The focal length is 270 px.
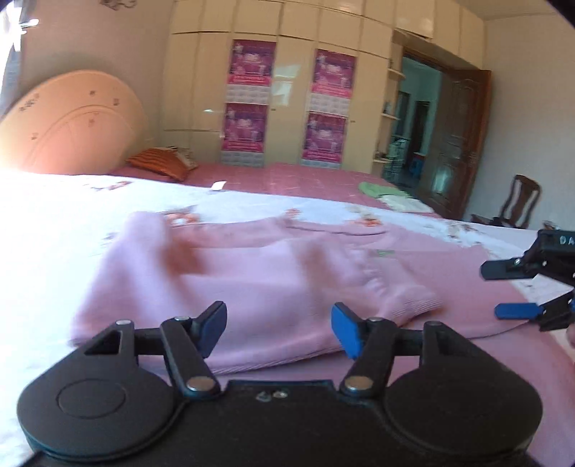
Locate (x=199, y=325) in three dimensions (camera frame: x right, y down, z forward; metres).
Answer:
(-0.033, 0.033, 0.104)

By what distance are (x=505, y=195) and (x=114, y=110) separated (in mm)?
3459

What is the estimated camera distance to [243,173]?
184.1 cm

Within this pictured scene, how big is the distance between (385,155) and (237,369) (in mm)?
3185

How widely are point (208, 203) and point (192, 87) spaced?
2.263 metres

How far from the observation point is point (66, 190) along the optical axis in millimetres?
386

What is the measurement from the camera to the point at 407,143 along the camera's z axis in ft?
16.501

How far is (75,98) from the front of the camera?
2.799ft

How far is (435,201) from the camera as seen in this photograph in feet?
10.172

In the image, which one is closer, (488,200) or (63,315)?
(63,315)

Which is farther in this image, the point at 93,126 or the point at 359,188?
the point at 359,188

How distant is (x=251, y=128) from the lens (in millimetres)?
2334

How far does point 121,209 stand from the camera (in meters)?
0.370

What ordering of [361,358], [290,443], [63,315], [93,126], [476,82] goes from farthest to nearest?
[476,82] > [93,126] > [63,315] > [361,358] > [290,443]

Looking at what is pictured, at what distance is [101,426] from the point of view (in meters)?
0.038

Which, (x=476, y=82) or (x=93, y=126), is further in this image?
(x=476, y=82)

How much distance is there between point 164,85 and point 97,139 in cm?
125.4

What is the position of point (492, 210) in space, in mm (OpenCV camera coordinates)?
(2300, -367, 2230)

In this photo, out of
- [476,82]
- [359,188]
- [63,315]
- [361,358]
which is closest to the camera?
[361,358]

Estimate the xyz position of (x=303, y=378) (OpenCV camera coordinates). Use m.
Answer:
(0.016, 0.095, 0.173)

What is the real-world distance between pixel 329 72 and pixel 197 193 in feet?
7.612

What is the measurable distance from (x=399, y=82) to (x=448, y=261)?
3066mm

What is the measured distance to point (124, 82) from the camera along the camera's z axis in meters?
1.364
